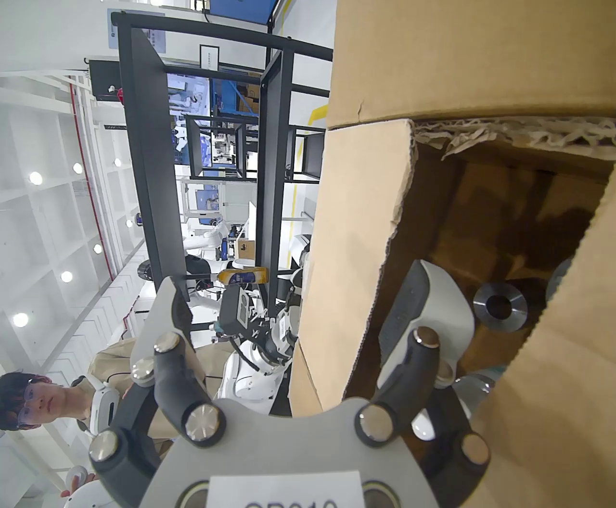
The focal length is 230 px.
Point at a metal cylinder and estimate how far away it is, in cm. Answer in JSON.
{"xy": [500, 306], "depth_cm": 15.8}
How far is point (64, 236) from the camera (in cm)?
360.0
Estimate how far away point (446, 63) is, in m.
0.08
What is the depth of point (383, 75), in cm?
11.1
